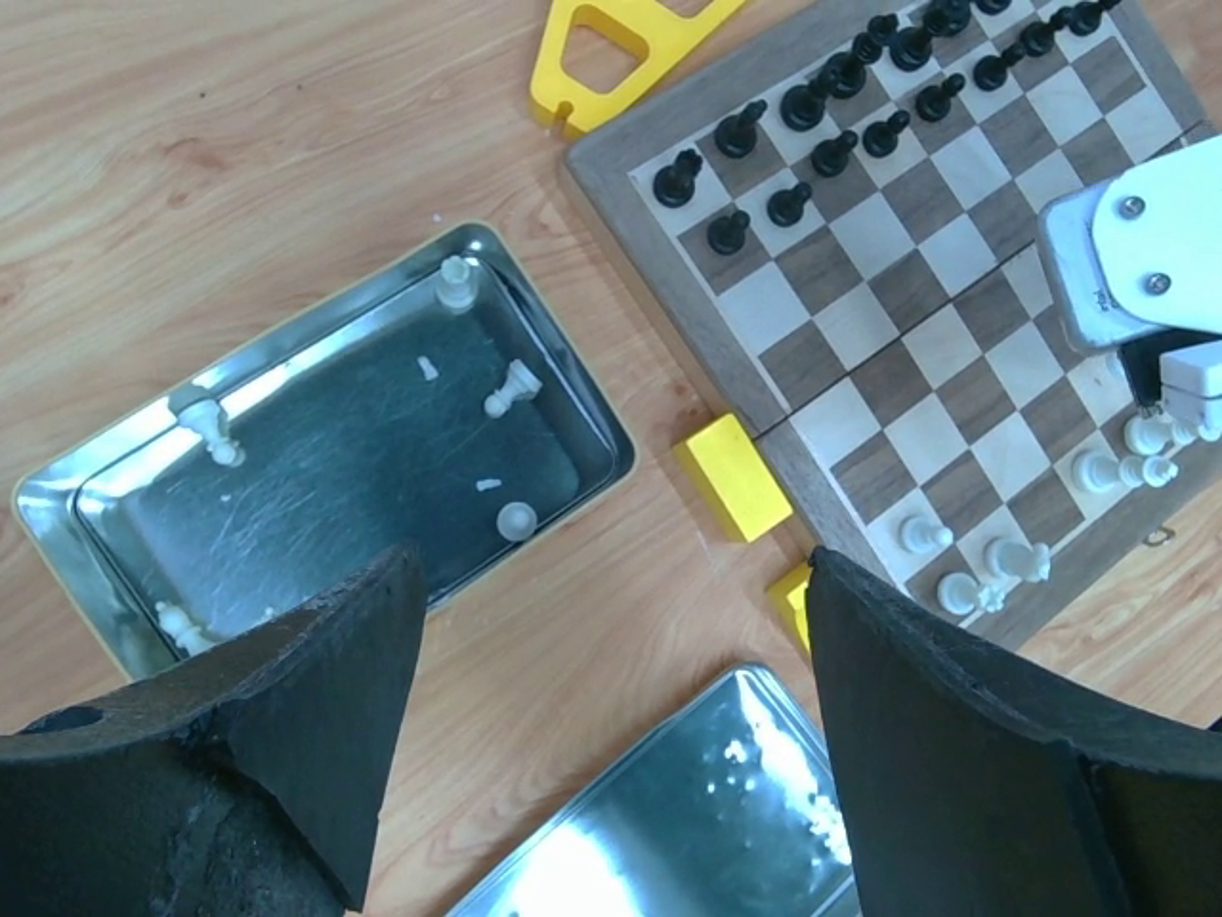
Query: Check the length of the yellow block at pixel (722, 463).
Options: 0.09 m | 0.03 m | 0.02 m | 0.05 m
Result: 0.05 m
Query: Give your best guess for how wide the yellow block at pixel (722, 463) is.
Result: 0.03 m
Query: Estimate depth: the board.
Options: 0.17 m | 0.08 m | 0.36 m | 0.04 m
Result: 0.36 m
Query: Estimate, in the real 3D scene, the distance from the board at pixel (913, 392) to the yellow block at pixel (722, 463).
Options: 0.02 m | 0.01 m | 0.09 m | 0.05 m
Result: 0.09 m
